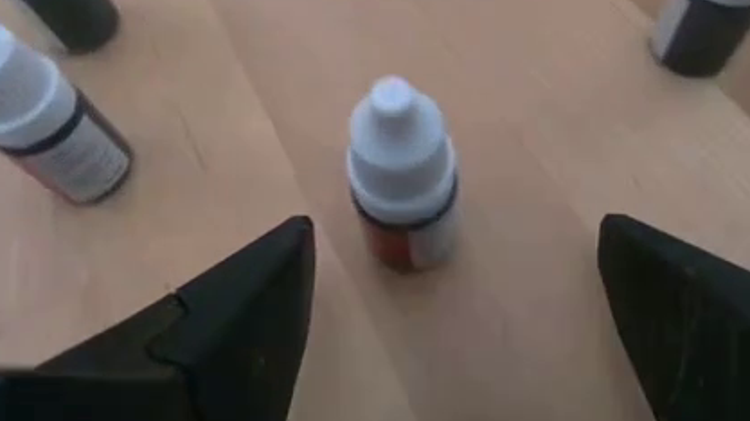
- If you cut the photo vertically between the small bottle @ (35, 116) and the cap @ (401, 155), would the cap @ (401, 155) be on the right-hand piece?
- yes
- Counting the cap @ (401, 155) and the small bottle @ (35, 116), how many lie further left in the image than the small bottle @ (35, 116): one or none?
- none
